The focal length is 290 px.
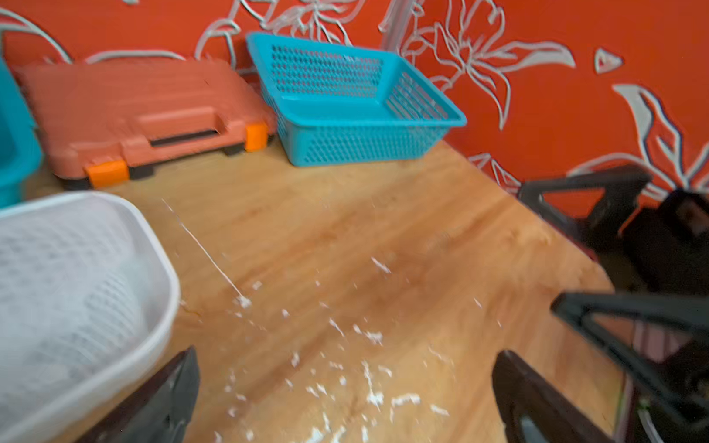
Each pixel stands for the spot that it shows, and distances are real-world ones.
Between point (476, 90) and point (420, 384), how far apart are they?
1.999 ft

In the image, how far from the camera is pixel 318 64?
0.570m

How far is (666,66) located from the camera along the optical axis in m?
0.458

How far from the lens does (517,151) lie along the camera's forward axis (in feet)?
2.155

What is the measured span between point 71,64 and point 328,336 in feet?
1.532

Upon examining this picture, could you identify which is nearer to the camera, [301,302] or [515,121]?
[301,302]

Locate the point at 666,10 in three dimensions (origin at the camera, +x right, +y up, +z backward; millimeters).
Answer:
(476, 302, -435)

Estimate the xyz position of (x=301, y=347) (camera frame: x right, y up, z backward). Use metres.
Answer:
(-0.053, -0.116, -0.299)

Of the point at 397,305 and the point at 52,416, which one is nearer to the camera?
the point at 52,416

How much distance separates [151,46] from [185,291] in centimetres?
37.5

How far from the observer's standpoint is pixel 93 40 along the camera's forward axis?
0.381 metres

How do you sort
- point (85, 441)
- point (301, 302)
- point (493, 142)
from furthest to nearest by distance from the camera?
1. point (493, 142)
2. point (301, 302)
3. point (85, 441)

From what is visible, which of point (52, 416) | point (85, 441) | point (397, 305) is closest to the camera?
point (85, 441)

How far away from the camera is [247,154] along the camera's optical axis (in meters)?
0.447

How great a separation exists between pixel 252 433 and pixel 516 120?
27.15 inches

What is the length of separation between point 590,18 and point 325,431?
0.702 meters

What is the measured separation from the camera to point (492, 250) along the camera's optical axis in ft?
1.581

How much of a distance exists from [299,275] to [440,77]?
2.021 ft

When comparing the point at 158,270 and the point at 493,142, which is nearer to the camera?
the point at 158,270

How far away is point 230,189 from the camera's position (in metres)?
0.394

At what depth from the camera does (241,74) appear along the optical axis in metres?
0.555

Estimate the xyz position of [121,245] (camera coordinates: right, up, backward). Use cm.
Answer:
(-21.9, -2.0, -27.3)

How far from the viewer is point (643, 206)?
212 mm
